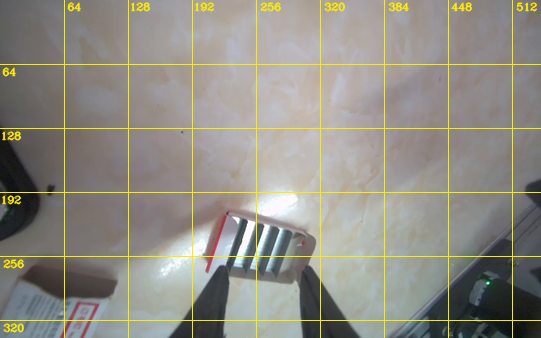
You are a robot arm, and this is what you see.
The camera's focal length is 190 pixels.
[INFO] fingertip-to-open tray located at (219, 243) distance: 45 mm
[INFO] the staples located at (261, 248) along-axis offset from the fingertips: 42 mm
